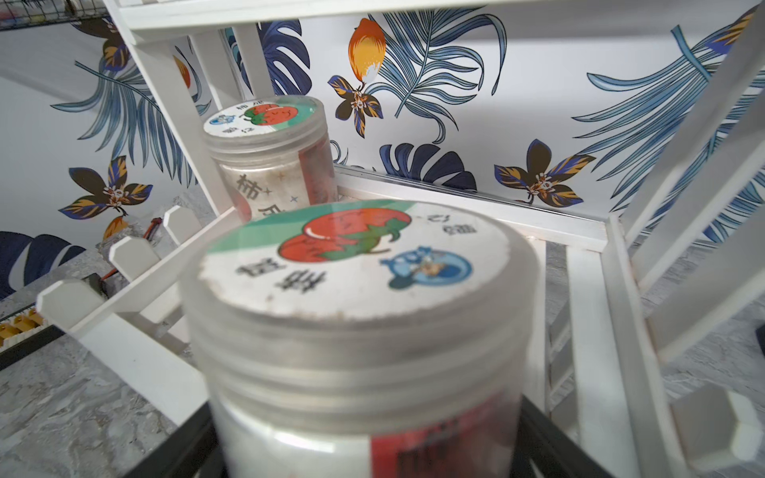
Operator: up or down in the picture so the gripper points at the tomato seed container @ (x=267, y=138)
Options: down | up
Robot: up
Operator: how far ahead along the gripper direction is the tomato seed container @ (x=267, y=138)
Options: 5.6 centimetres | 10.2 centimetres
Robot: 10.2 centimetres
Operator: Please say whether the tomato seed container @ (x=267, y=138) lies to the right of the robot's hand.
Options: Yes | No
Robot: No
